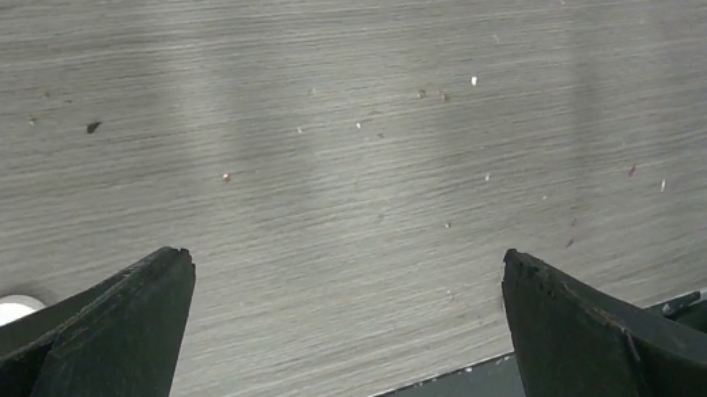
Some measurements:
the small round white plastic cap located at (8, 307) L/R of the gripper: Left.
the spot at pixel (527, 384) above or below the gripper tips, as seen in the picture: Below.
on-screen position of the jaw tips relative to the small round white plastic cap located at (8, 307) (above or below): Above.
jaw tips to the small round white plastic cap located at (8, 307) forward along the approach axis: 1.5 in.
